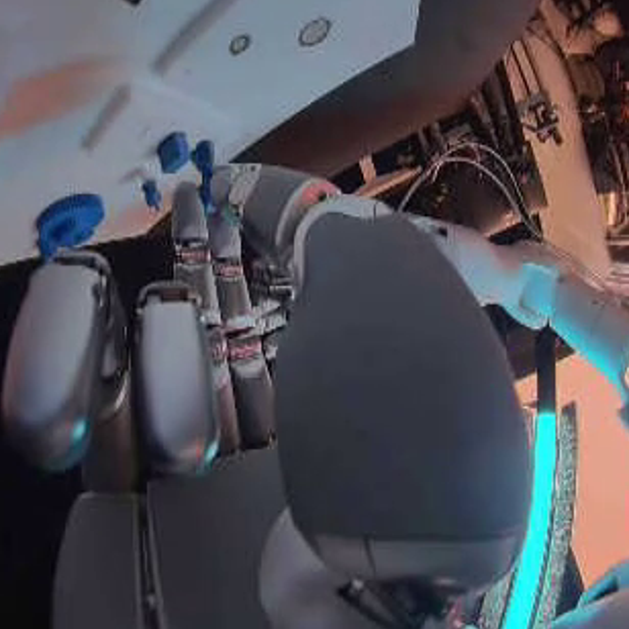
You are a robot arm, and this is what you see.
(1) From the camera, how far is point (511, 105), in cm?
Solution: about 46 cm
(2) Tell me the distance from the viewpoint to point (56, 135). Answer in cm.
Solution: about 10 cm
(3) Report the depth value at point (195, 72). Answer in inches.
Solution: about 5 in
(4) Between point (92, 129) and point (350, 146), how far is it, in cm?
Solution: about 43 cm
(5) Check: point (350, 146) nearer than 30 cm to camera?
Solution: no
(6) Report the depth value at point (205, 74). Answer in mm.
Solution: about 130 mm
